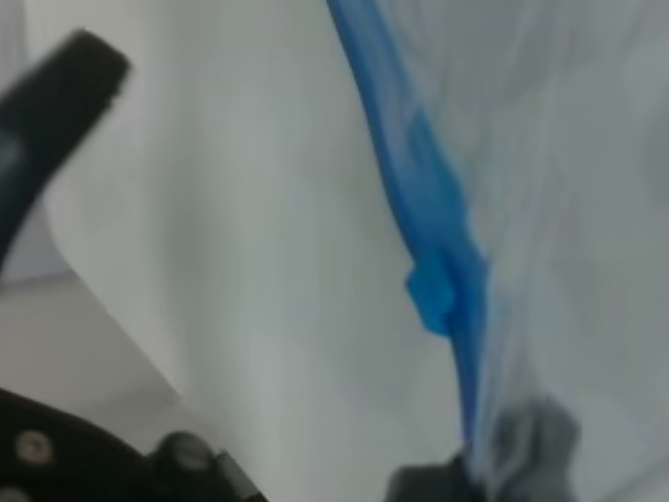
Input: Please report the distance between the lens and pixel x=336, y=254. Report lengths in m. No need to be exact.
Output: Roughly 0.50m
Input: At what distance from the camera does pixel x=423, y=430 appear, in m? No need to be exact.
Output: Roughly 0.46m
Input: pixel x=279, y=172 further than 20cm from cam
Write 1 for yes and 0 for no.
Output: 1
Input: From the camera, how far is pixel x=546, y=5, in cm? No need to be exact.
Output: Roughly 34cm
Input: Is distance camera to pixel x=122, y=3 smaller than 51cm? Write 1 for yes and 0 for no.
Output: 0
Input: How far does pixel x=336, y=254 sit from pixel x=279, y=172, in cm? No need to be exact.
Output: Roughly 5cm
